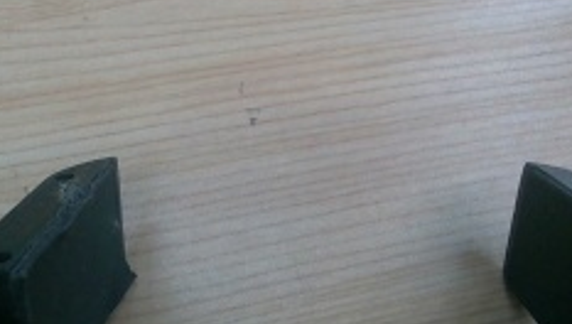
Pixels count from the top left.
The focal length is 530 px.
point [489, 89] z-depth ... 12cm
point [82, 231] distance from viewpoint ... 7cm
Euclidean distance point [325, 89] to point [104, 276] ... 7cm
